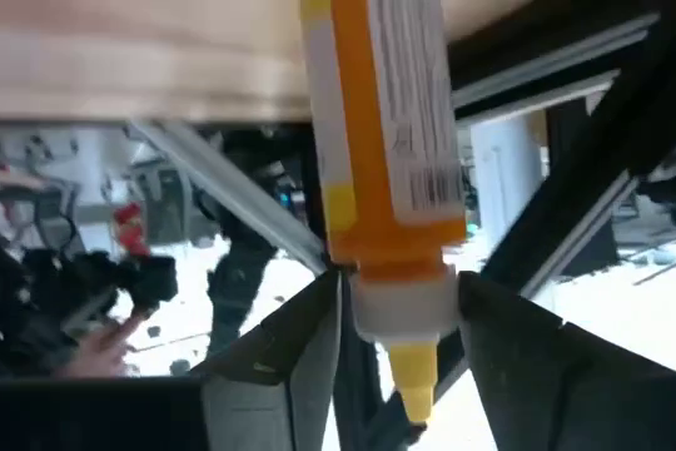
1. what's the in-plane offset to the bottle located at (374, 39) from the tool tip's line
Left by 1 cm; up by 6 cm.
2. The bottle located at (374, 39) — depth?
Approx. 8 cm.
